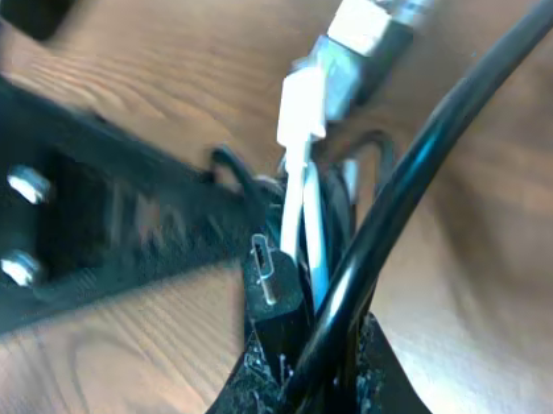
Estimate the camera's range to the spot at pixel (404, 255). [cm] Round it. It's about 23 cm away.
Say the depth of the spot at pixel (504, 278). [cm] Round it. 20 cm, roughly.
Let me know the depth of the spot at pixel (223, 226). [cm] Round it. The spot at pixel (223, 226) sits about 12 cm away.
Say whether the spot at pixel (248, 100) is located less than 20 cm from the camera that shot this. no
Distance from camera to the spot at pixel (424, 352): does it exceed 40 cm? no
